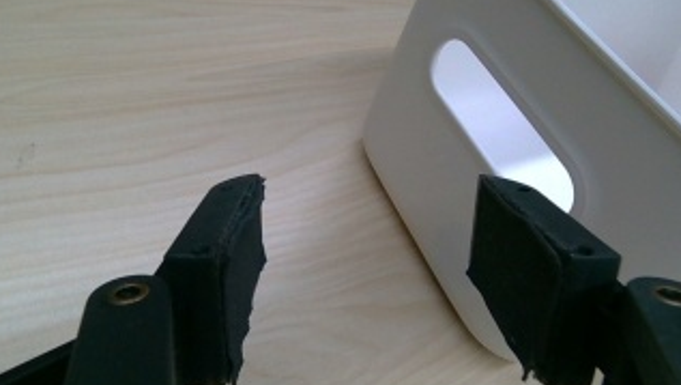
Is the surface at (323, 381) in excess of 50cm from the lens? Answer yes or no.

No.

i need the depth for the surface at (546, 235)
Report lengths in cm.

~7.9cm.

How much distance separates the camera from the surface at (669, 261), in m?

~0.138m.

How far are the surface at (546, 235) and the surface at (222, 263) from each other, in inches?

~2.1in.

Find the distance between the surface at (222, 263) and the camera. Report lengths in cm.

~7.4cm.

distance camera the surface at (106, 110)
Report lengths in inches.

~10.0in.

